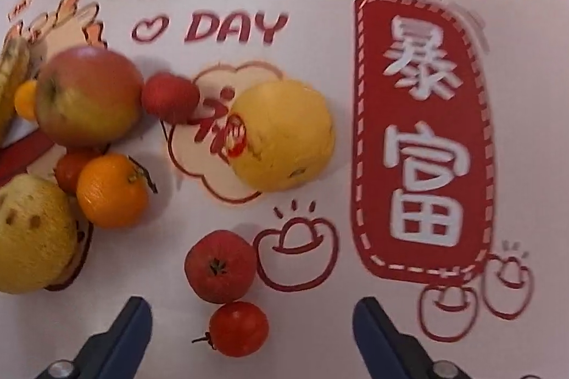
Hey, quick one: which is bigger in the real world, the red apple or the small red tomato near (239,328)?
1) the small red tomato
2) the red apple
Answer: 2)
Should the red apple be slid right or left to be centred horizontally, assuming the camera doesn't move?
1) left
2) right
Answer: 2)
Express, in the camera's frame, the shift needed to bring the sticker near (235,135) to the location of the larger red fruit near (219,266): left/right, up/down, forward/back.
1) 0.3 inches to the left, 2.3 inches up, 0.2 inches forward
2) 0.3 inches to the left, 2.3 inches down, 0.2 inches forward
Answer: 2)
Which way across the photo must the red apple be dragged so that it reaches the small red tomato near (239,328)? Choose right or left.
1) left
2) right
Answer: 2)
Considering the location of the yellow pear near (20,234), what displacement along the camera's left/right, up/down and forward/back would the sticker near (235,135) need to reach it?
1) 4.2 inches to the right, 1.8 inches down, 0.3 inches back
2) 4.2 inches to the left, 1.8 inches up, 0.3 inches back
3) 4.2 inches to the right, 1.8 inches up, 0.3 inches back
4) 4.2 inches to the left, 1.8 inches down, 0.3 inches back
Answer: 4)
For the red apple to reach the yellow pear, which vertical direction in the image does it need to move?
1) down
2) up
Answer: 1)
